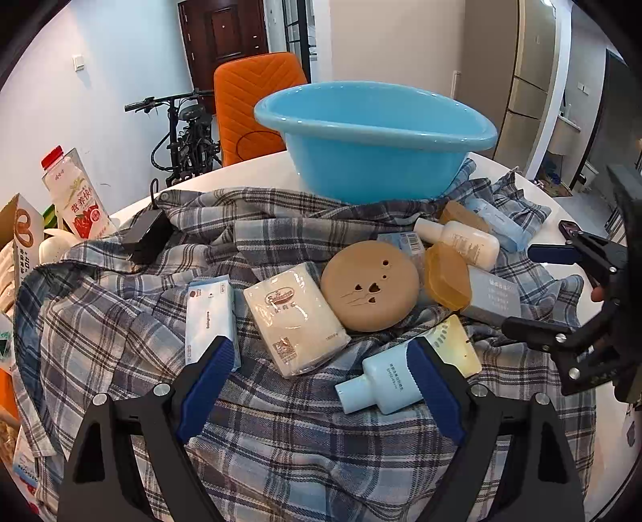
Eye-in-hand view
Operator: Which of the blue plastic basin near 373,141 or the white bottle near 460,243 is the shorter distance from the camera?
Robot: The blue plastic basin is nearer the lens.
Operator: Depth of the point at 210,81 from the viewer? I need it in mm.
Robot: Roughly 2574 millimetres from the viewpoint.
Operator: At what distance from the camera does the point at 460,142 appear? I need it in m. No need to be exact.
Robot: Approximately 0.16 metres.
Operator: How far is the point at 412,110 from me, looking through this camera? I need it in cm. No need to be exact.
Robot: 33 centimetres from the camera.
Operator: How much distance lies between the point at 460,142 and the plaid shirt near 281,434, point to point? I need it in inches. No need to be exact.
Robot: I'd say 10 inches.
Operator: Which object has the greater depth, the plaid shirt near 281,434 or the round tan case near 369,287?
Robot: The round tan case is further away.
